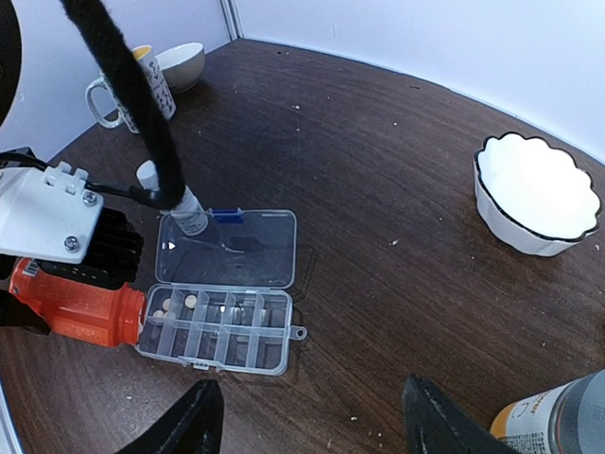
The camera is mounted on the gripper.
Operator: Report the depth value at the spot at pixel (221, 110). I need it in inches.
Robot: The spot at pixel (221, 110) sits 17.9 in from the camera.
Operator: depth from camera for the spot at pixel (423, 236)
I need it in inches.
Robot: The z-distance from the camera to the spot at pixel (423, 236) is 10.9 in.
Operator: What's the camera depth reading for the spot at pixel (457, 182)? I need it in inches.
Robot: The photo places the spot at pixel (457, 182) at a depth of 12.3 in.
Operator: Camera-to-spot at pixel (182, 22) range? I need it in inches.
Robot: In camera coordinates, the spot at pixel (182, 22) has a depth of 23.7 in.
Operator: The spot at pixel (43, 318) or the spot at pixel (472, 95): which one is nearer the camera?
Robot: Of the spot at pixel (472, 95) and the spot at pixel (43, 318), the one nearer the lens is the spot at pixel (43, 318).
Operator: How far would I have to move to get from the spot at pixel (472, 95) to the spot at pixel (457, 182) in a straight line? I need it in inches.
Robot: The spot at pixel (457, 182) lies at a distance from the spot at pixel (472, 95) of about 8.4 in.
